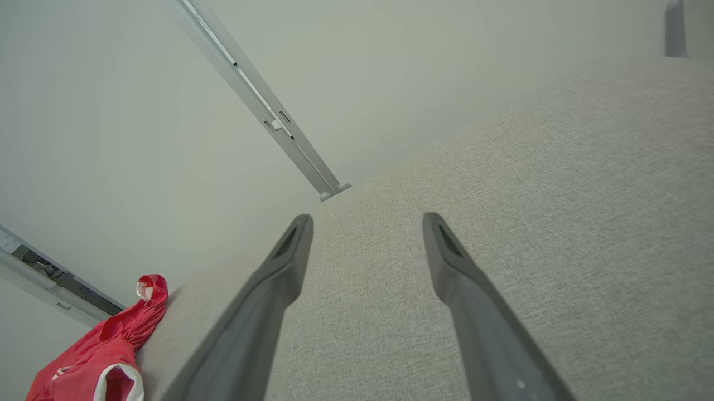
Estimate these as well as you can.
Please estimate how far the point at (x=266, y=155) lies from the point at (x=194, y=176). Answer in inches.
9.4 inches

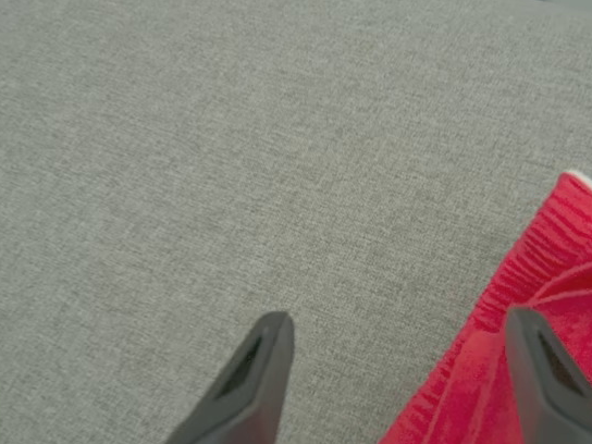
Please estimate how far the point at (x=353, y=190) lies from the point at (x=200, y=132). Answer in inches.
2.9 inches

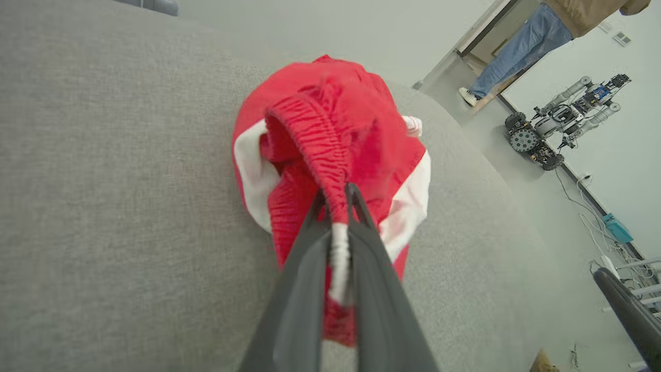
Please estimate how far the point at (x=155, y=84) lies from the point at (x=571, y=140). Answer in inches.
120.7 inches

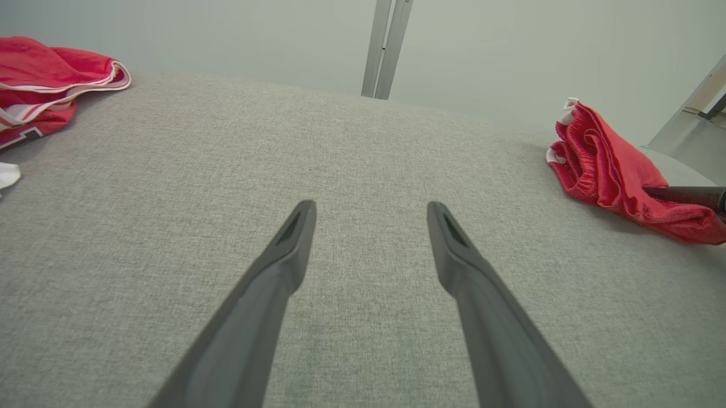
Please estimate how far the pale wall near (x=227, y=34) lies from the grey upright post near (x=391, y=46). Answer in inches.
14.9 inches

